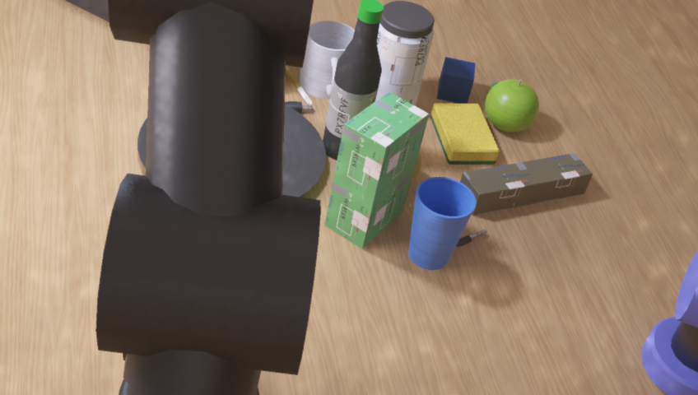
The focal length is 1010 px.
Find the distance between the block at (456, 81) and the camera. Tell me briefly.
Answer: Estimated at 4.9ft.
How far away from the viewer does the mug at (323, 58) sit? Tell me briefly.
Answer: Looks like 4.7ft.
Looking at this photo, is the pencil at (298, 86) or the cup at (438, 229) farther from where the picture was taken? Answer in a sentence.
Answer: The more distant is the pencil.
